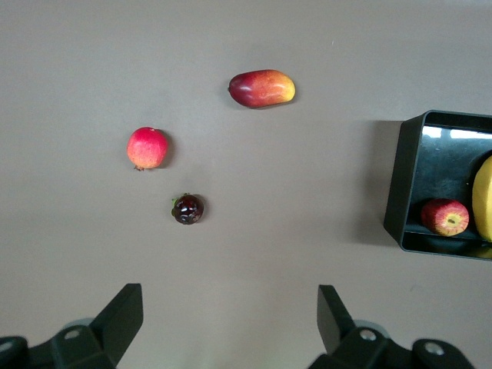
* **depth to the apple at (444,217):** 54 cm
* **depth to the box:** 58 cm
* **depth to the round red fruit at (147,142):** 55 cm
* **the round red fruit at (147,142) est. width:** 7 cm
* **spatial distance the box at (443,147) to the apple at (444,217):** 14 cm
